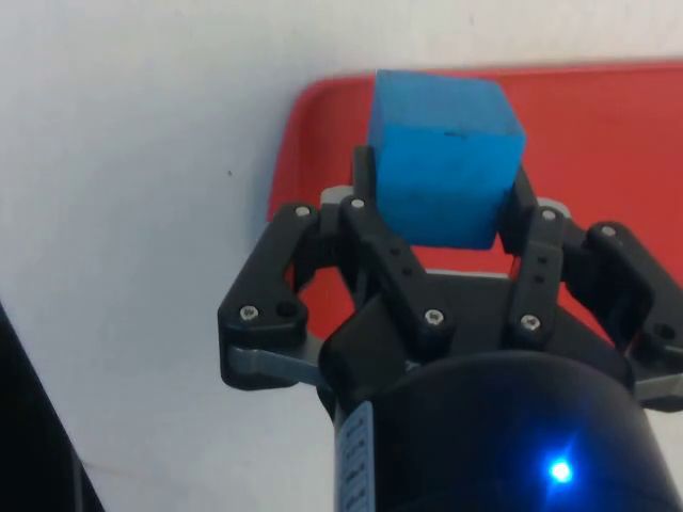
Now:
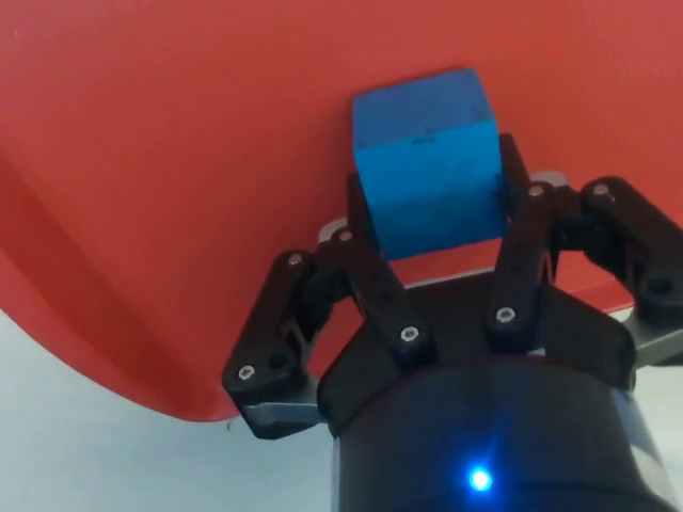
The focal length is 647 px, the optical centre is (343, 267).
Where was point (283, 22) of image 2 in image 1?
[525, 163]
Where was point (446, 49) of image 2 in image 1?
[603, 204]
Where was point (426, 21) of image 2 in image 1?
[601, 187]
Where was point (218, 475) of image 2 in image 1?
[294, 439]
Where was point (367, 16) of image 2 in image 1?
[572, 174]
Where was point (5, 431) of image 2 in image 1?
[161, 367]
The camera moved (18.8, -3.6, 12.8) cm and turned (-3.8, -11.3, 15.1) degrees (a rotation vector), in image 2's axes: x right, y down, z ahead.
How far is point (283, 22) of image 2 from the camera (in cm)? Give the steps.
Match in image 1: (525, 163)
Lens distortion: small
Corrected for the turn = (525, 163) rotated by (3.8, 11.3, -15.1) degrees = (632, 43)
Disparity in x = 632 − 283 = 349 px
Pixels from centre = 632 − 343 = 289 px
Depth = (focal length × move right − pixels from centre × move ahead) ÷ disparity = (647 × 18.8 − 289 × 12.8) ÷ 349 = (12163.6 − 3699.2) ÷ 349 = 8464.4 ÷ 349 = 24.3 cm
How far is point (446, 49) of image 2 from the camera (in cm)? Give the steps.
Match in image 1: (603, 204)
Lens distortion: small
Corrected for the turn = (603, 204) rotated by (3.8, 11.3, -15.1) degrees = (734, 60)
Disparity in x = 734 − 446 = 288 px
Pixels from centre = 734 − 343 = 391 px
Depth = (focal length × move right − pixels from centre × move ahead) ÷ disparity = (647 × 18.8 − 391 × 12.8) ÷ 288 = (12163.6 − 5004.8) ÷ 288 = 7158.8 ÷ 288 = 24.9 cm
